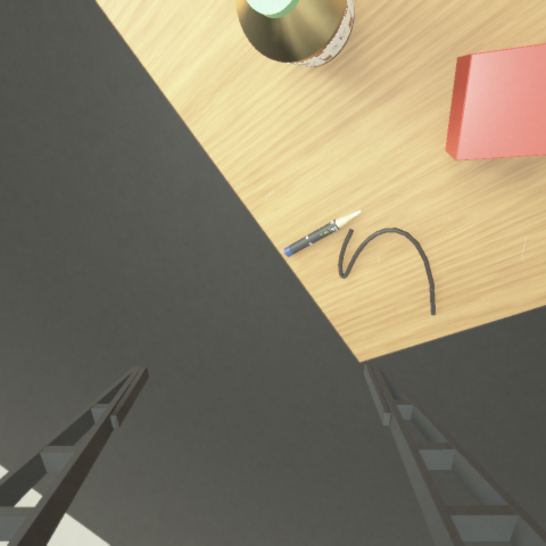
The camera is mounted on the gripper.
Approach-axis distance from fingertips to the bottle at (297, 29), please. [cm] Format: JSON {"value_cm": 13.4}
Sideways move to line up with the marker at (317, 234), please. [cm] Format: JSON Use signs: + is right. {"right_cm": 5.0}
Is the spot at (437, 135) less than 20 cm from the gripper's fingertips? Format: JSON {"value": false}
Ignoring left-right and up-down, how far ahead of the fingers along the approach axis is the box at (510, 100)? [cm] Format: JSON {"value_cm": 17.9}
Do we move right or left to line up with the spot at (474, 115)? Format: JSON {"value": "right"}
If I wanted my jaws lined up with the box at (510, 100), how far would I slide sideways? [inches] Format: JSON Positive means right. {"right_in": 6.9}
